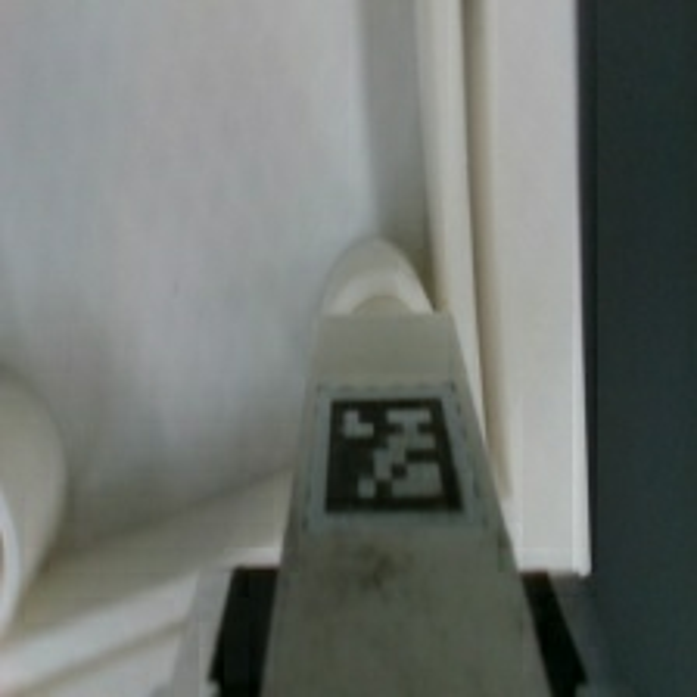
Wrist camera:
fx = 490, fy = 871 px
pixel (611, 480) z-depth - 6.3 in
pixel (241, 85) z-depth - 5.4 in
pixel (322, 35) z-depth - 5.4 in
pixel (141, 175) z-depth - 5.5 in
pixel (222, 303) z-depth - 5.8 in
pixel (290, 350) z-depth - 5.9 in
